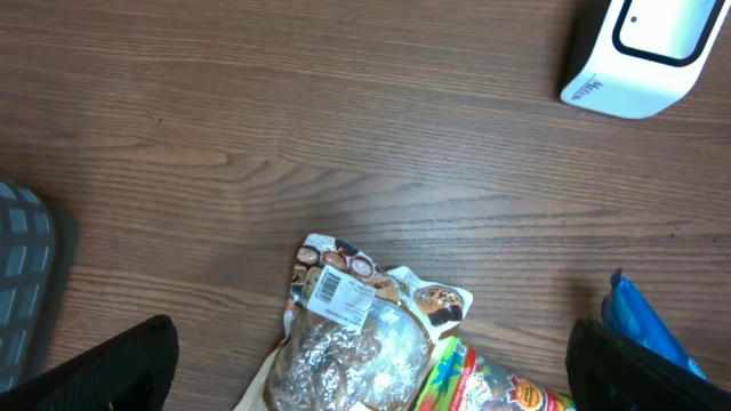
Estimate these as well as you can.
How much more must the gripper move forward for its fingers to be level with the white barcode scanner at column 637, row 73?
The white barcode scanner at column 637, row 73 is 248 mm ahead.
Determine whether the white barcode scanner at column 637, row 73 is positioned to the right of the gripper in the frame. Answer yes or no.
yes
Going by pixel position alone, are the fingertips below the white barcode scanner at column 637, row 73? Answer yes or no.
Yes.
